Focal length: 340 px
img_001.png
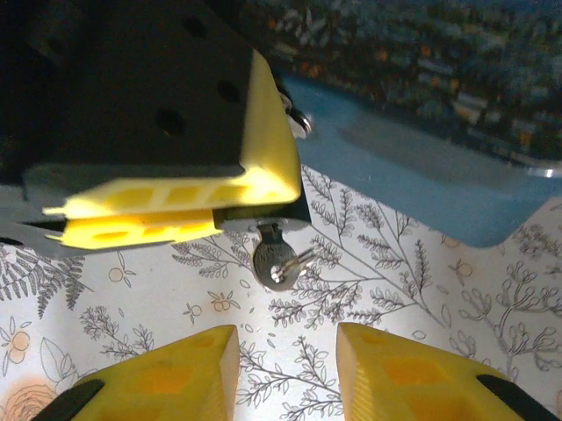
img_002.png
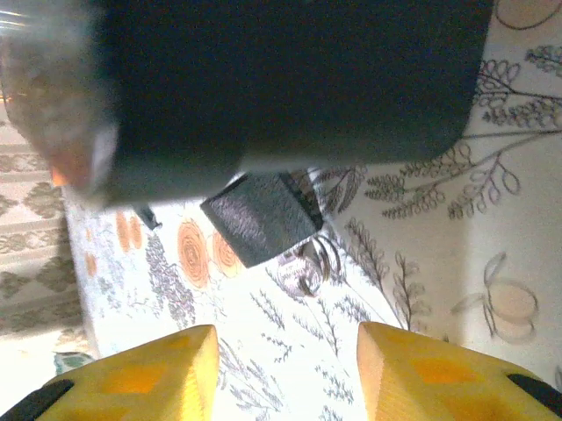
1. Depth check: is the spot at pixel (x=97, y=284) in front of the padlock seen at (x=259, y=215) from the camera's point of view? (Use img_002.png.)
No.
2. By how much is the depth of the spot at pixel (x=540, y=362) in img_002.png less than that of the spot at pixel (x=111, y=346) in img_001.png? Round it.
12 centimeters.
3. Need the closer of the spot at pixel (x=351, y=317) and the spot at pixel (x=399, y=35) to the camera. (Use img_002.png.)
The spot at pixel (x=399, y=35).
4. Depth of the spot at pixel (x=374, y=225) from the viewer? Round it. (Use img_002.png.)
10 centimeters.
